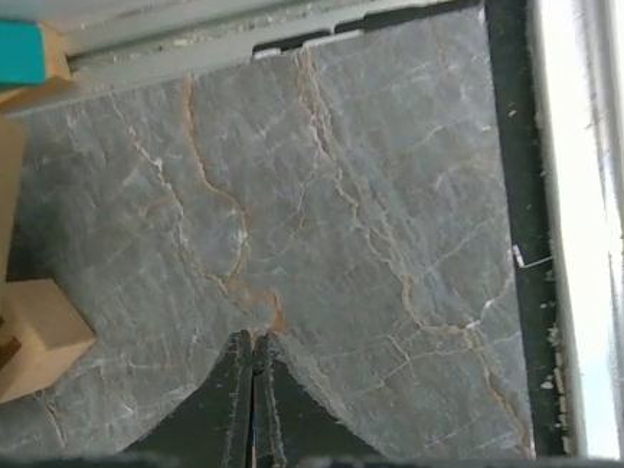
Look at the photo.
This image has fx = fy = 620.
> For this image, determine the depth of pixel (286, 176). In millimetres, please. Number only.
206
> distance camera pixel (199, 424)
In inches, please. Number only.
3.4
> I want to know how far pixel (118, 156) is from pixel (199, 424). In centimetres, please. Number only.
15.4
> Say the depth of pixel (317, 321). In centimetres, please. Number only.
20.3
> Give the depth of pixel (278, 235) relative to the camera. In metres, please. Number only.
0.206
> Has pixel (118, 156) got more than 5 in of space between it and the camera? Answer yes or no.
Yes
